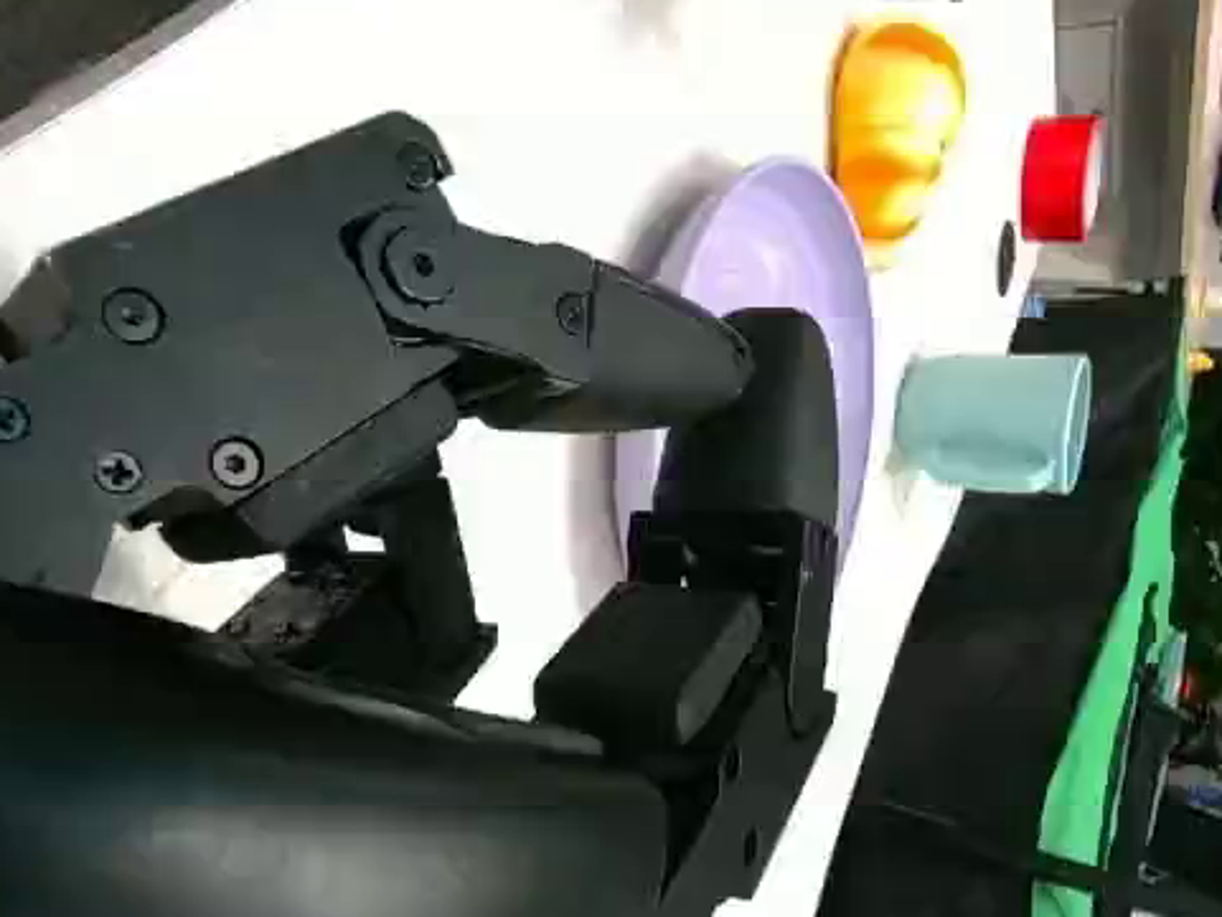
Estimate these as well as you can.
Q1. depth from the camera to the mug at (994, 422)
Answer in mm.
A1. Estimated at 538mm.

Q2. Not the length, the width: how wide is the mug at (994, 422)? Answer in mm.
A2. Somewhere near 77mm.

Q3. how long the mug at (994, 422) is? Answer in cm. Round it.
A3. 11cm or so.

